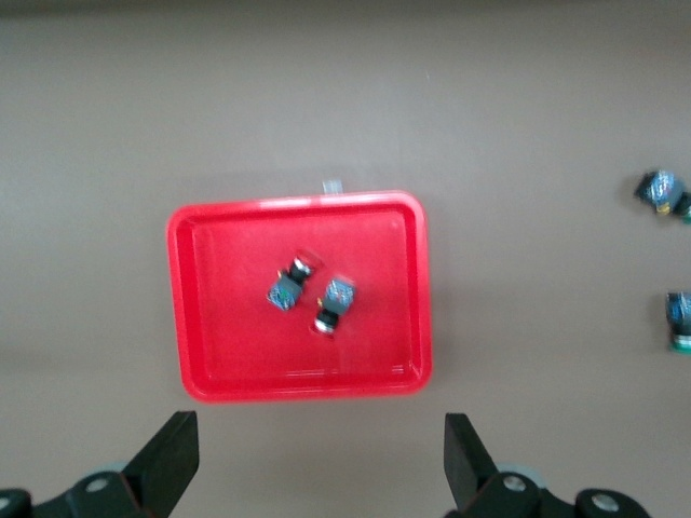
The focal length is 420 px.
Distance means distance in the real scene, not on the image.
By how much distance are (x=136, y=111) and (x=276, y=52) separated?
0.200m

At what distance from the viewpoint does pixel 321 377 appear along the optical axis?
577 mm

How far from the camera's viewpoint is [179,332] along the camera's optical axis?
54.4 cm

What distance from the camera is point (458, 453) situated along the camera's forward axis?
0.429ft

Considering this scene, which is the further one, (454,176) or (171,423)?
(454,176)

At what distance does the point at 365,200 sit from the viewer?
1.711 feet

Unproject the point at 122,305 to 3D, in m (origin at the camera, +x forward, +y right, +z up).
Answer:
(0.576, -0.313, -0.059)

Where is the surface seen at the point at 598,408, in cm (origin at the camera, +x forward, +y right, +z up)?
(58.0, 34.9, -20.3)

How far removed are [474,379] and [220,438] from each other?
0.369 meters

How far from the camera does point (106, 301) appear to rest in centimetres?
57.6

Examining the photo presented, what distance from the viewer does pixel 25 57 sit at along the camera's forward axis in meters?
0.541

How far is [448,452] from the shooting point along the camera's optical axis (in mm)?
146

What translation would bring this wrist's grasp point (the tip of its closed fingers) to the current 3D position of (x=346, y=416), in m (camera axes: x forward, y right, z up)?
(0.424, 0.006, -0.152)

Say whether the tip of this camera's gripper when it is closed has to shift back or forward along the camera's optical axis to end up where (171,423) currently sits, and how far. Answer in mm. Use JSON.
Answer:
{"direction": "back", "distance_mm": 26}

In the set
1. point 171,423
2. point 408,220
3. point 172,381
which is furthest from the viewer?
point 172,381

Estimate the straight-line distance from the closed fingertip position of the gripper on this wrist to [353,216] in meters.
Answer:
0.412

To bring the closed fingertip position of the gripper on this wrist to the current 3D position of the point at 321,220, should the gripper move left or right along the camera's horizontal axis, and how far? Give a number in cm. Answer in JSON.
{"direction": "left", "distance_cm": 2.6}

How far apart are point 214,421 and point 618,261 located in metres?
0.600

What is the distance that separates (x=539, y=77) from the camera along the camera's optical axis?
1.747 feet

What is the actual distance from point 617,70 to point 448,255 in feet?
1.036

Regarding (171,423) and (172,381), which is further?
(172,381)

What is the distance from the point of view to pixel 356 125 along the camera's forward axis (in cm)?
54.1

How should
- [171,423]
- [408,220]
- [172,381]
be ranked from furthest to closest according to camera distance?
[172,381] → [408,220] → [171,423]

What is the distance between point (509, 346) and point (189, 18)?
0.604 metres

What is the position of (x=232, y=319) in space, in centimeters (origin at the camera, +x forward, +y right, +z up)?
(57.4, -15.9, -7.7)

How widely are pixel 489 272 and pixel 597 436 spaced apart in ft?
0.931
